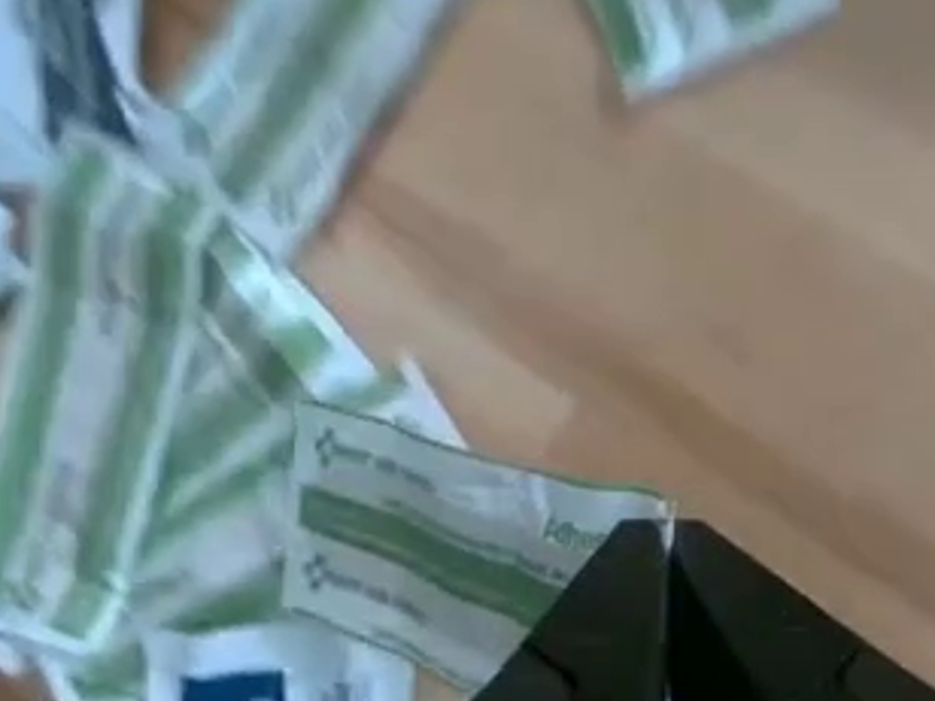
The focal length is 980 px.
**What is the length of the green-and-white strip packet at (47, 544) at its widest or tallest, whichever is longer?
a) 50 mm
b) 84 mm**
b)

